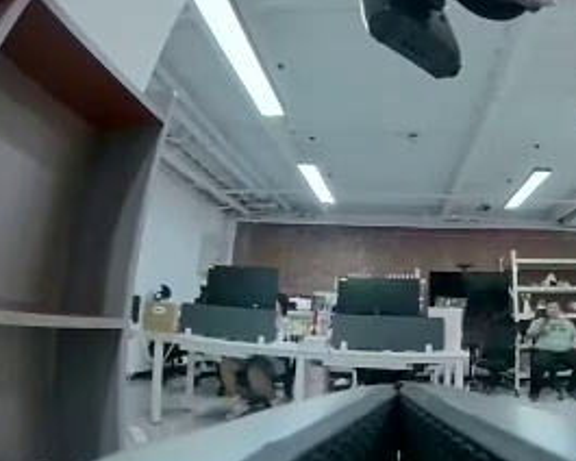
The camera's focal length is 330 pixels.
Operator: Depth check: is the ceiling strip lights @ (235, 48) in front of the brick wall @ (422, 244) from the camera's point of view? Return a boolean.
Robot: True
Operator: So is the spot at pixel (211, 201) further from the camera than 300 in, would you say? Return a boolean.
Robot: False
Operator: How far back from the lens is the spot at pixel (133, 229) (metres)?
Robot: 0.442 m.
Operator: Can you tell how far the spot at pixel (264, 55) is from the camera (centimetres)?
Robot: 246.2 cm.
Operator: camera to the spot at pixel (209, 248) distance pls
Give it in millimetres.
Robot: 5201 mm.
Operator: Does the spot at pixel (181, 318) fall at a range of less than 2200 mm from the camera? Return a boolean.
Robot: False
